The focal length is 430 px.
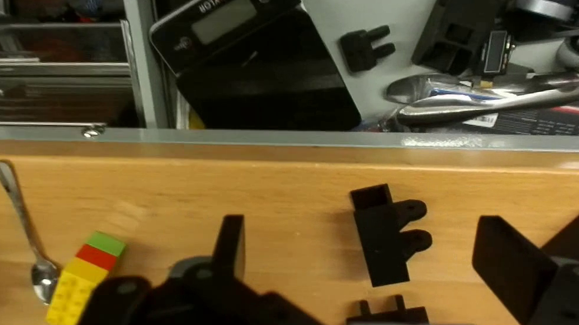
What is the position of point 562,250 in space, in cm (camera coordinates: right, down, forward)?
(22.1, 7.1, 35.5)

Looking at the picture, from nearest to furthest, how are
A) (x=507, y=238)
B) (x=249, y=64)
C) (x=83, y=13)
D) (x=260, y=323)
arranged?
(x=260, y=323) → (x=507, y=238) → (x=249, y=64) → (x=83, y=13)

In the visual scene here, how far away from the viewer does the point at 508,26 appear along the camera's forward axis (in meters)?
0.430

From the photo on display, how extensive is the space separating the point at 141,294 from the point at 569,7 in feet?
1.401

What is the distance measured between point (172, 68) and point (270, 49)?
10.4 cm

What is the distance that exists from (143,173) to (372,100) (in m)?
0.257

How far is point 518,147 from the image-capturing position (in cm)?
38.1

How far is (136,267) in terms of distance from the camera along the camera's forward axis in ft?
1.358

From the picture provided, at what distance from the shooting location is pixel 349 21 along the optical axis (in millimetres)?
447

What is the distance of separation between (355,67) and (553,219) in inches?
9.01

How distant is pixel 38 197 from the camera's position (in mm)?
386

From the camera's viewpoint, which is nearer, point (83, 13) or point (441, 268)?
point (441, 268)

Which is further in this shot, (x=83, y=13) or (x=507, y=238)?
(x=83, y=13)

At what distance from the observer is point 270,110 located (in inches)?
17.98

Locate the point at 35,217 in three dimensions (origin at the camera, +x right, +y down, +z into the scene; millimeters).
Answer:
(-237, 51, 397)

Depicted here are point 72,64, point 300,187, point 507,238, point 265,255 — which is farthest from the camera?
point 72,64

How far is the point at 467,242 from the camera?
1.236 feet

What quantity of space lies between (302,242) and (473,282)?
0.527 ft

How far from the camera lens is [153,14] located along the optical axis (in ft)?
1.441

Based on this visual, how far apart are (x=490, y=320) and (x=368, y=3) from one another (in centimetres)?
33.2

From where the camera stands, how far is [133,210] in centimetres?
38.4

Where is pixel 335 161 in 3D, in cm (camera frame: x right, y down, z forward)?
(3.7, -0.1, 35.6)
